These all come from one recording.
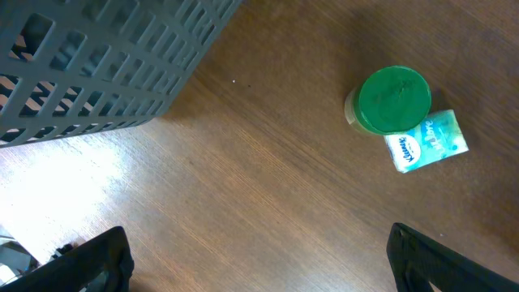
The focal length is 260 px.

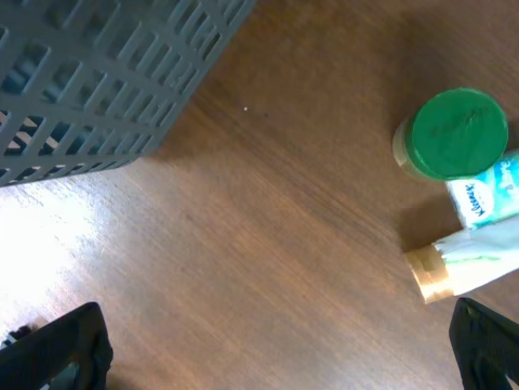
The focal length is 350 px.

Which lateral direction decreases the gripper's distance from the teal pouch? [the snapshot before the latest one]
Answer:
Right
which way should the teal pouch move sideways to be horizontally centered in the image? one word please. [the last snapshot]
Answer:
Left
